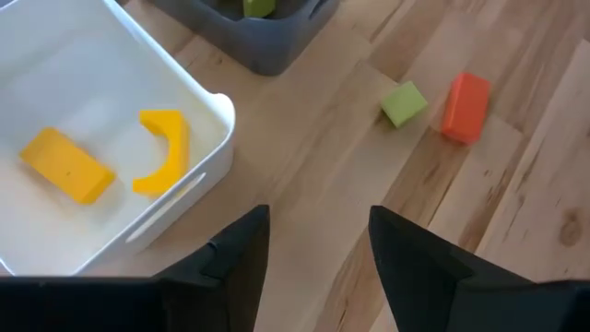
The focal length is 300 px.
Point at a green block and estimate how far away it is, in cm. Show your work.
Location: (404, 102)
Edges: (394, 91), (412, 116)
Apparent size = √((412 - 394)² + (116 - 91)²) = 31 px
True size ≈ 2.8 cm
Depth = focal length · true size / apparent size = 300 · 2.8 / 31 = 27.1 cm
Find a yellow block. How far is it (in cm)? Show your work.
Location: (58, 160)
Edges: (33, 139), (101, 192)
Apparent size = √((101 - 33)² + (192 - 139)²) = 86 px
True size ≈ 6.3 cm
Depth = focal length · true size / apparent size = 300 · 6.3 / 86 = 22.0 cm
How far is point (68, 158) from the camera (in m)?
0.22
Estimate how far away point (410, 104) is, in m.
0.26
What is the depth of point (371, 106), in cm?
27.6
